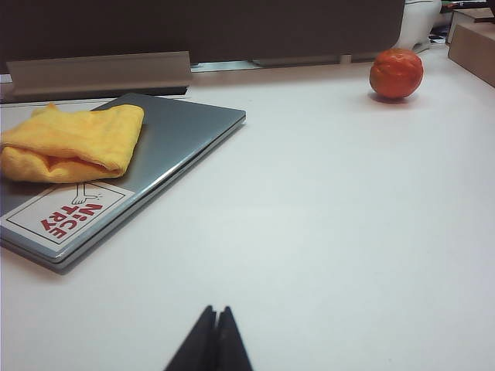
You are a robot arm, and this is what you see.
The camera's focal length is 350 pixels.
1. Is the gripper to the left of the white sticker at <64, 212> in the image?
No.
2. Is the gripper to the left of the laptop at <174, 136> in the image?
No.
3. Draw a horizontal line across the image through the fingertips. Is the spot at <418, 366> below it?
Yes.
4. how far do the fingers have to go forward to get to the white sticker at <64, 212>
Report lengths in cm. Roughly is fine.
20 cm.
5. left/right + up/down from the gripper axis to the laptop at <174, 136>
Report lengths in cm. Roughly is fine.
10 cm to the left; 10 cm down.
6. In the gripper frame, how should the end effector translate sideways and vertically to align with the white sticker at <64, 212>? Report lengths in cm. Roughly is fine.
17 cm to the left; 12 cm down.
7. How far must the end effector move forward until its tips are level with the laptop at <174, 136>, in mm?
360 mm.
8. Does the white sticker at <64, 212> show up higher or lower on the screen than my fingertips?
Higher.
